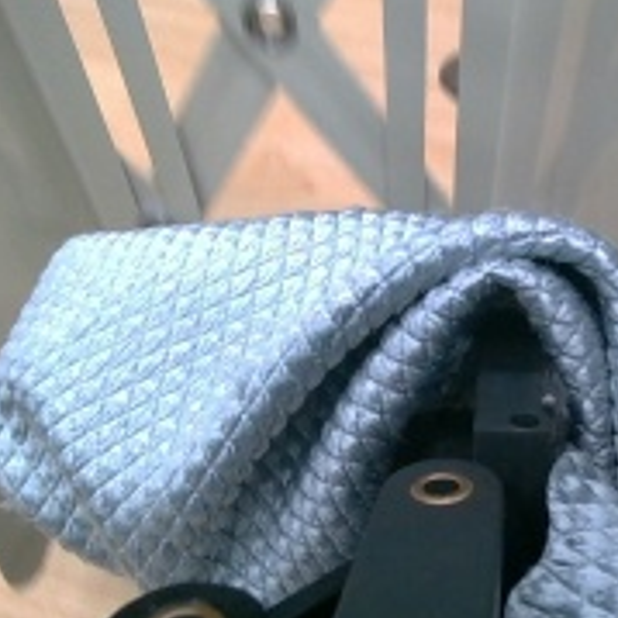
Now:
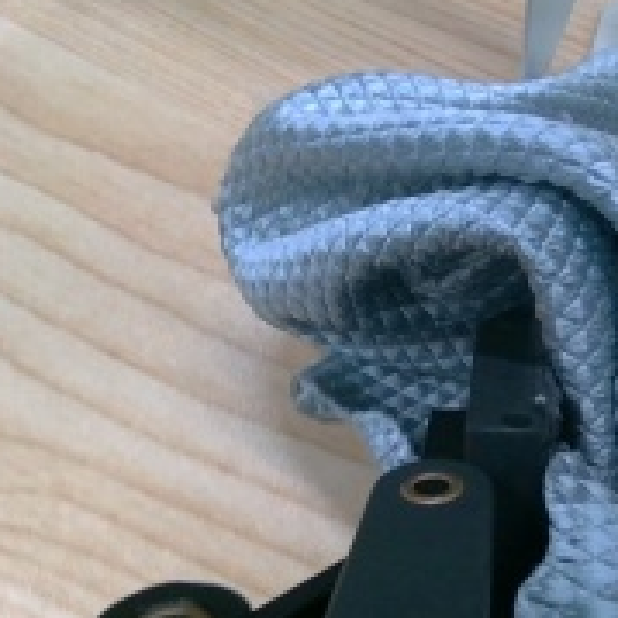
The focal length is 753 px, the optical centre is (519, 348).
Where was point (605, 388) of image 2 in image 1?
moved
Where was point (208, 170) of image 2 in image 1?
out of view
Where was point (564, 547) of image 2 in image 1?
moved
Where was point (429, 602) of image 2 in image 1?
on the gripper
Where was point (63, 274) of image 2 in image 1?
out of view
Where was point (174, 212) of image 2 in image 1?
out of view
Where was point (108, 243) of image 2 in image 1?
out of view
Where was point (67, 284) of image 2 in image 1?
out of view
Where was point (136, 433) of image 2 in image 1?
out of view
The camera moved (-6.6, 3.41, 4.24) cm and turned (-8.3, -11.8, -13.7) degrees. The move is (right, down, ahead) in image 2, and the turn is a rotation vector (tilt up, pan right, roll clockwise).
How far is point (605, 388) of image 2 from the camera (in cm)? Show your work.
Match in image 1: it moved, so can't triangulate
Estimated depth ~ 9.3 cm
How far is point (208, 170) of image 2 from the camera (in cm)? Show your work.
Match in image 1: out of view, so can't triangulate
Estimated depth ~ 14.2 cm
